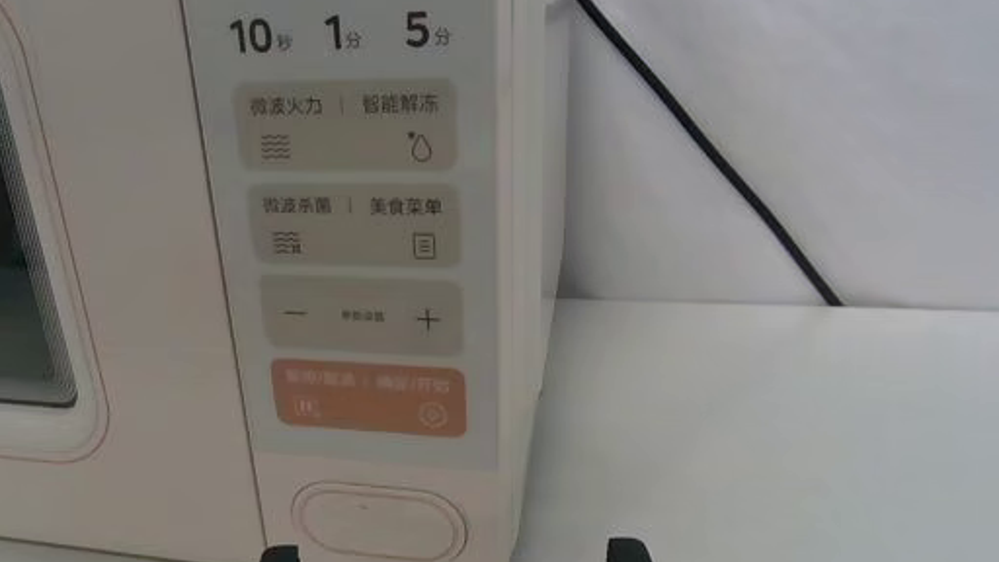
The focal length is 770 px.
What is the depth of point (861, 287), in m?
0.474
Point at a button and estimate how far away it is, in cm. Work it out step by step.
Location: (346, 520)
Endpoints: (292, 513), (465, 532)
Span in the image = sqrt((465 - 292)^2 + (532 - 513)^2) = 174 px
Physical span: about 5.7 cm
Distance from the camera = focal length * physical span / span in the image = 770 * 5.7 / 174 = 25.2 cm
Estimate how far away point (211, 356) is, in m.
0.235
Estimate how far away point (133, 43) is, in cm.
20.0
